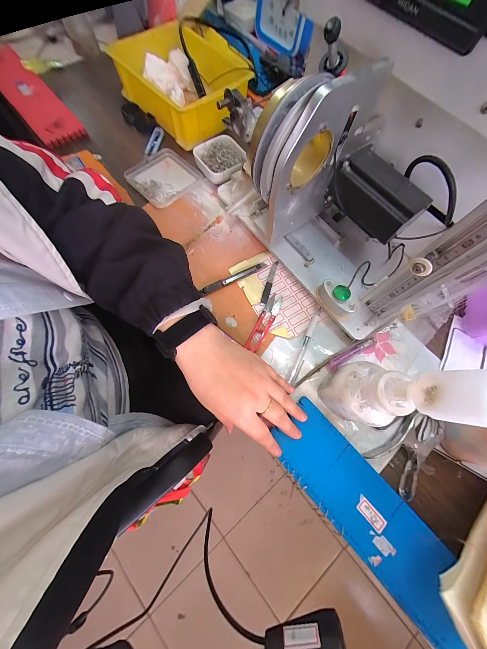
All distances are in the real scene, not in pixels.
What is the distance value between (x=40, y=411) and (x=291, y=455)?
0.261 metres

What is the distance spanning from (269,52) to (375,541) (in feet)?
2.882

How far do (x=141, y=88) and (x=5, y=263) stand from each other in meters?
0.437

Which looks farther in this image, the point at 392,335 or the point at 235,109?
the point at 392,335

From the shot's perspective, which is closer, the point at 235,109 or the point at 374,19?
the point at 374,19

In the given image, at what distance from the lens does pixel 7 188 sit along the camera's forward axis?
0.186 metres

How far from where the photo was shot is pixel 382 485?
0.278 metres

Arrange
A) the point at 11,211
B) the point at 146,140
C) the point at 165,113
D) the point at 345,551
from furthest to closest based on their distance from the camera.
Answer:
the point at 345,551 > the point at 146,140 > the point at 165,113 > the point at 11,211

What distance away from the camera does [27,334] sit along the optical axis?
20.4cm

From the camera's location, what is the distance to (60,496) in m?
0.174

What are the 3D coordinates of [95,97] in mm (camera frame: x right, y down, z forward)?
(-315, -484, 489)

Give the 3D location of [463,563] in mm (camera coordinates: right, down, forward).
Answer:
(205, 223, 215)

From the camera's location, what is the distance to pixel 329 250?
0.376m

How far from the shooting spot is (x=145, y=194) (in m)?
0.410

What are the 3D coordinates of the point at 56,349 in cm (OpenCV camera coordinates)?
(-18.0, 2.4, 22.0)

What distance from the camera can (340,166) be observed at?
305mm

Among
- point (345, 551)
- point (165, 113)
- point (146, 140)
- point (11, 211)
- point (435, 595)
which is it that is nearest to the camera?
point (11, 211)

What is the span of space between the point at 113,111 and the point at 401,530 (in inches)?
33.26

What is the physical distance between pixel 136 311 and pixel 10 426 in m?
0.129

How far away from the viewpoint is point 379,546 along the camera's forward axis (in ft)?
0.849

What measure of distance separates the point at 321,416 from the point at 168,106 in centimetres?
55.4

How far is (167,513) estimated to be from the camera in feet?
2.717
